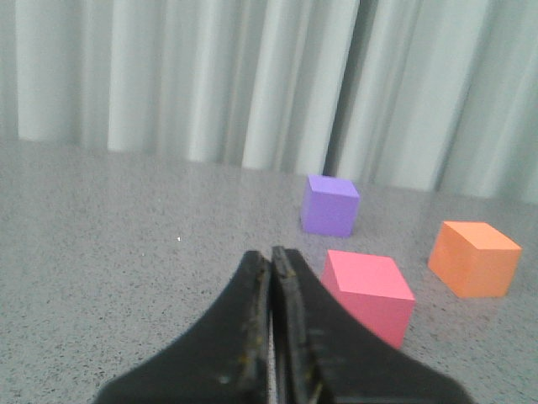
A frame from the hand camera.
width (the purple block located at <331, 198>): 0.070 m.
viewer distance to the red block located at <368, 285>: 0.323 m.
